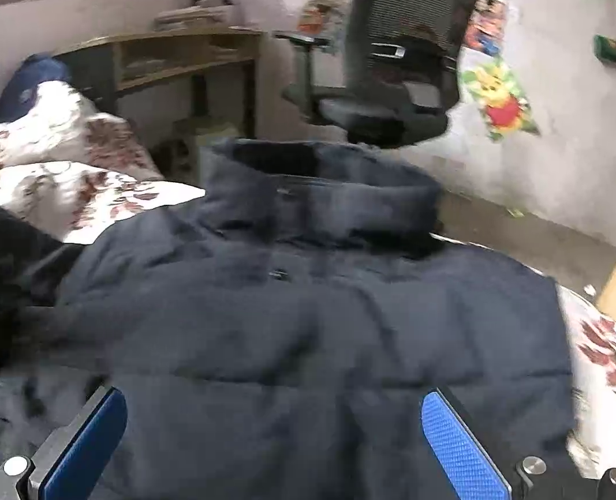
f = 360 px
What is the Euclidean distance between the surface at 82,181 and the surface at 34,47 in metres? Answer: Approximately 0.745 m.
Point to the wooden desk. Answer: 176,55
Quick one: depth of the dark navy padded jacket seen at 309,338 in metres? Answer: The camera is 0.228 m from the dark navy padded jacket seen at 309,338.
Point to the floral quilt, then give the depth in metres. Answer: 61,159, 0.488 m
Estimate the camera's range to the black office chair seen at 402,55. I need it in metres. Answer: It's 0.806 m away.
